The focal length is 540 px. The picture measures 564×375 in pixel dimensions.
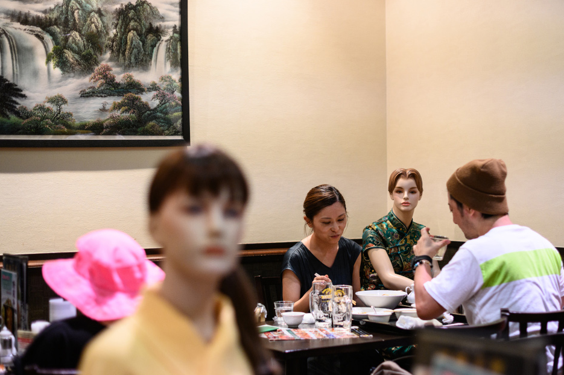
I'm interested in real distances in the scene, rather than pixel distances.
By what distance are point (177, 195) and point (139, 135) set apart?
2.93 meters

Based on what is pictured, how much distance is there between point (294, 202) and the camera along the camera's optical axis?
394 cm

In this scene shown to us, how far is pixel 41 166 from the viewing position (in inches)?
128

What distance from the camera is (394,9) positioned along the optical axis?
4290 mm

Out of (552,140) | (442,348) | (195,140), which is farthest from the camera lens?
(195,140)

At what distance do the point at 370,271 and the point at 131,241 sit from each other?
2.23 metres

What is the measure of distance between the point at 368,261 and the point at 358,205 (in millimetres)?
950

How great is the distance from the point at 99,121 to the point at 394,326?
2194 mm

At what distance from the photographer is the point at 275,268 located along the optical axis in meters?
3.75

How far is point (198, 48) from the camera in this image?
3666mm

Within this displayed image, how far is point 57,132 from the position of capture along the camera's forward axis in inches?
128

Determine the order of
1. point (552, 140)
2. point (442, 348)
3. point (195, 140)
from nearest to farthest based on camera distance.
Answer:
point (442, 348) → point (552, 140) → point (195, 140)

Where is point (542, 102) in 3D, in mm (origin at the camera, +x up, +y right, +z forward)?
(489, 1503, 3116)

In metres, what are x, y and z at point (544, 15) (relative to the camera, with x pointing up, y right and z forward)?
(0.99, 1.52, 3.11)

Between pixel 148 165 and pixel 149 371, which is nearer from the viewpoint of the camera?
pixel 149 371

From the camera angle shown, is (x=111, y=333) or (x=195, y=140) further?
(x=195, y=140)

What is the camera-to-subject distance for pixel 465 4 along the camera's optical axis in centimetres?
365

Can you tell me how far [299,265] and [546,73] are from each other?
178 cm

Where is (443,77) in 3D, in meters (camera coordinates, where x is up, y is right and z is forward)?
(0.78, 1.14, 3.83)

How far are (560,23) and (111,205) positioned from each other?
2838mm

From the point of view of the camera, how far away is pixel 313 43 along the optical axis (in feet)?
13.3

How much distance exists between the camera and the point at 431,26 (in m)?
3.93

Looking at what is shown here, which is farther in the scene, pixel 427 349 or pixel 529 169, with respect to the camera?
pixel 529 169
